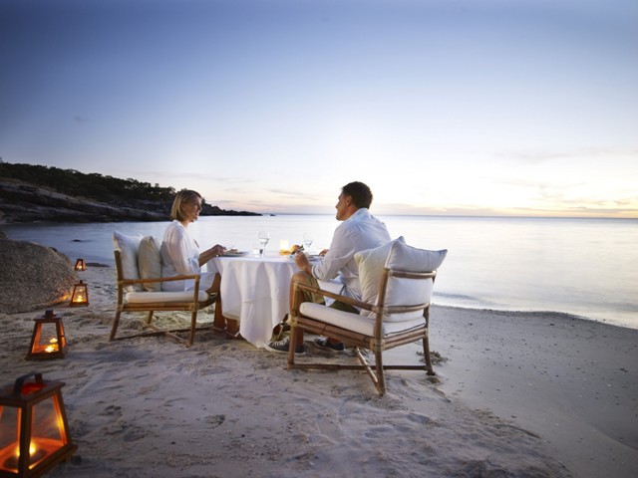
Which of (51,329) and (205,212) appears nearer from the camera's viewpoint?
(51,329)

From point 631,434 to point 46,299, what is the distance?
21.9 feet

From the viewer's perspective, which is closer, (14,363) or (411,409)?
(411,409)

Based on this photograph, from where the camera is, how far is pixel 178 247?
3.84 meters

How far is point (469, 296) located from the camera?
9.12 m

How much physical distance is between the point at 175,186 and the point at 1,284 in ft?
138

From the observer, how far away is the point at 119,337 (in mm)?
4031

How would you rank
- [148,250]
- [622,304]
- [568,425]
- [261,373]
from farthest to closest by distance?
[622,304] → [148,250] → [261,373] → [568,425]

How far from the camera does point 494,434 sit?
2303 millimetres

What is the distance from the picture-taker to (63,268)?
6070 mm

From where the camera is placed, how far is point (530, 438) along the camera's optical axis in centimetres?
230

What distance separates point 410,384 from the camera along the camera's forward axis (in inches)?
121

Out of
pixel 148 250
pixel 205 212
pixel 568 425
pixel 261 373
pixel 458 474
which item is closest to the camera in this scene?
pixel 458 474

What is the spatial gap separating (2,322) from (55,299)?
3.70 ft

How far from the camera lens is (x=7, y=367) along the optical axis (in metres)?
3.09

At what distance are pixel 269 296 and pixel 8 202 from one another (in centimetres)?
3768

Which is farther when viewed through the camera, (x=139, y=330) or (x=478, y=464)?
(x=139, y=330)

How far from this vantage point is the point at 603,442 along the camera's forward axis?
7.72ft

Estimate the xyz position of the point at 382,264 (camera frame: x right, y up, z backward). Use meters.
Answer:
(0.48, -0.19, -2.86)

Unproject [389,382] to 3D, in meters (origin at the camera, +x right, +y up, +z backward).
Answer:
(0.58, -1.18, -3.08)

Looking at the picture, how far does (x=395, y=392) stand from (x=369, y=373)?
0.30 meters

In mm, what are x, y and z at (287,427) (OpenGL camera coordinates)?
(-192, -1156, -2291)

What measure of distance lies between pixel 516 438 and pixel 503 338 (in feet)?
8.59
